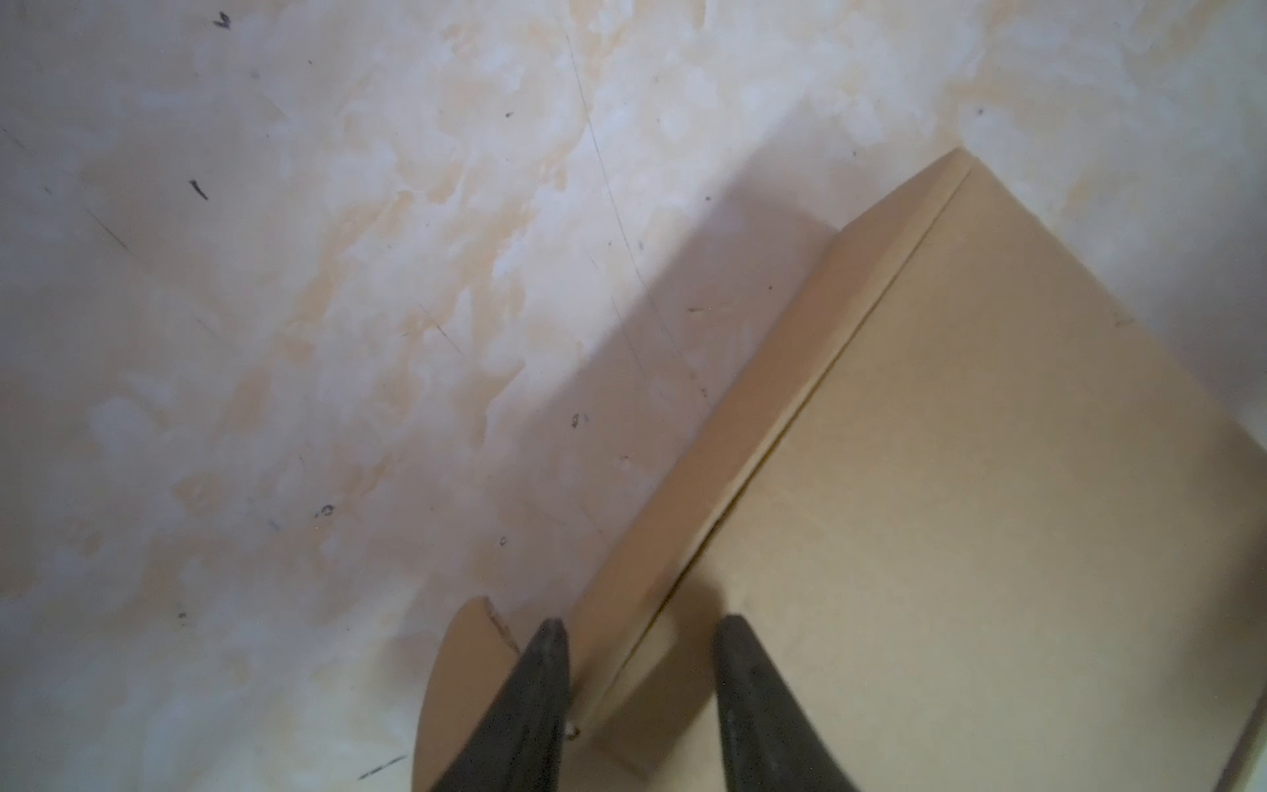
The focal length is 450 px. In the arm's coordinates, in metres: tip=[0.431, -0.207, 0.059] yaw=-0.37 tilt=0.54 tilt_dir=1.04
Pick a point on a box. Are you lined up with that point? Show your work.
Box: pixel (965, 496)
Going straight down, the gripper lands at: (639, 649)
Offset right in the picture ~ 0.075 m
Offset up in the picture ~ 0.029 m
Picture right, in the arm's axes = (cos(yaw), sin(yaw)) = (cos(-0.37), sin(-0.37)) = (0.932, -0.362)
Picture up, in the arm's axes = (-sin(yaw), cos(yaw)) = (0.362, 0.932)
Move = offset right * picture right + offset up * picture up = 0.075 * (0.932, -0.362) + 0.029 * (0.362, 0.932) = (0.080, 0.000) m
Goal = tip + move = (0.431, -0.207) + (0.080, 0.000) = (0.511, -0.207) m
Distance to move = sqrt(0.080**2 + 0.000**2) = 0.080 m
Lined up (within 0.02 m)? 0.080 >= 0.02, so no
